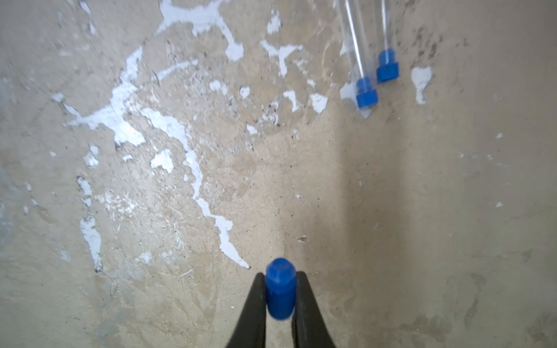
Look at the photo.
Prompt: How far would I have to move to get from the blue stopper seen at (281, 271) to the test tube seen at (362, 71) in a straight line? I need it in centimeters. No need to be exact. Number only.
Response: 16

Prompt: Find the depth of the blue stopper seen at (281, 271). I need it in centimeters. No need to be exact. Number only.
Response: 8

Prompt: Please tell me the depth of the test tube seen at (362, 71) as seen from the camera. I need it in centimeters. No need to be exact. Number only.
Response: 16

